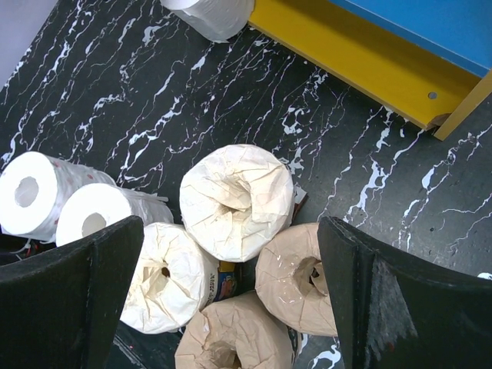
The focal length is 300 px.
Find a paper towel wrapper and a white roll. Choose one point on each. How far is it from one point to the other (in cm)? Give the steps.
Paper towel wrapper: at (236, 195), depth: about 30.9 cm
White roll: at (38, 182), depth: about 38.0 cm
Offset in the image plane: about 25.4 cm
Depth offset = 38.0 - 30.9 = 7.1 cm
Straight-line distance = sqrt(offset in the image plane^2 + depth offset^2) = sqrt(25.4^2 + 7.1^2) = 26.4 cm
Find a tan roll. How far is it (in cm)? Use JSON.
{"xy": [234, 334], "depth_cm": 27.2}
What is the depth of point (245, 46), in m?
0.466
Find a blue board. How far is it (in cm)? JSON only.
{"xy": [453, 28], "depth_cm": 24.4}
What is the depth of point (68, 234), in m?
0.367
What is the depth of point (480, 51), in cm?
23.5
